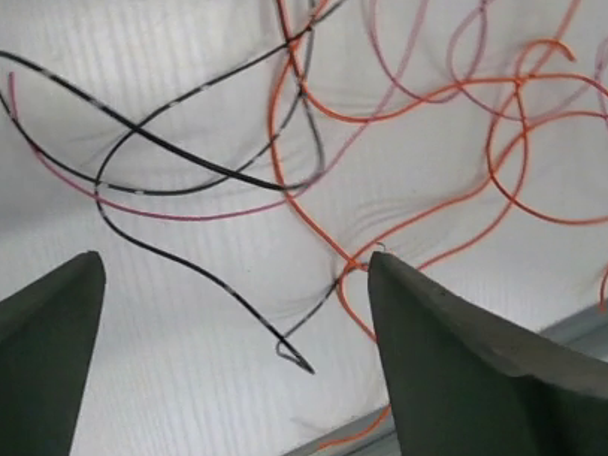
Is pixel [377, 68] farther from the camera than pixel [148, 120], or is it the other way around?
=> pixel [377, 68]
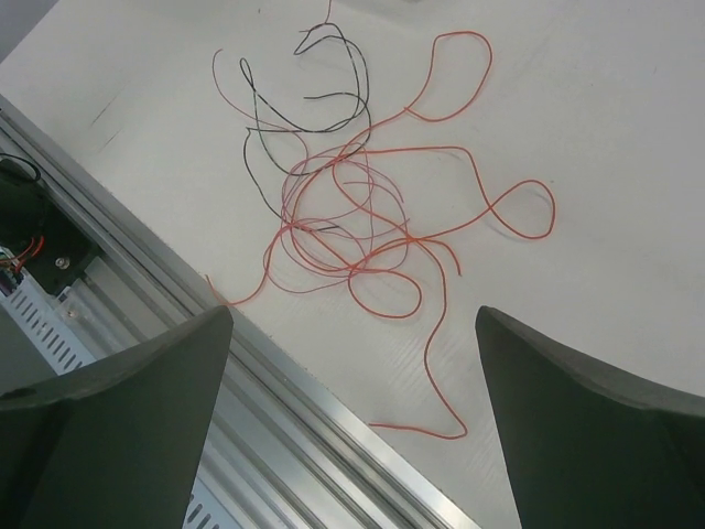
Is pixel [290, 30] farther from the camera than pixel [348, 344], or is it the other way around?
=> pixel [290, 30]
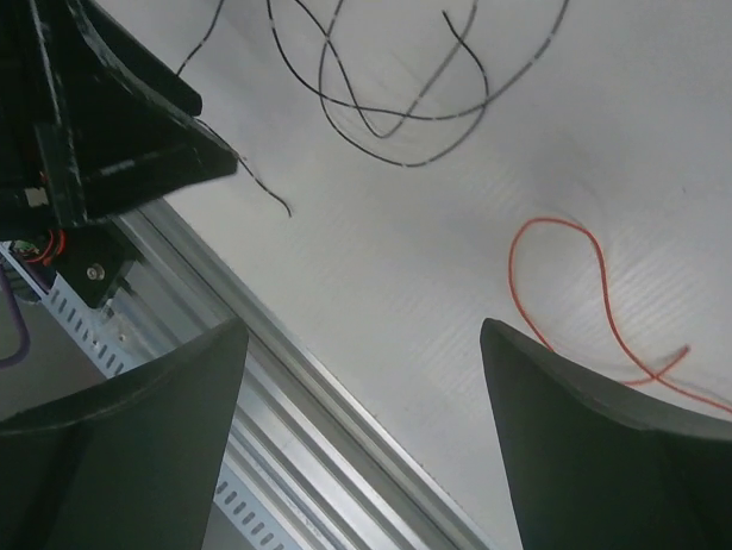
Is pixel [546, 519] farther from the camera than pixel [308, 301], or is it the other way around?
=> pixel [308, 301]
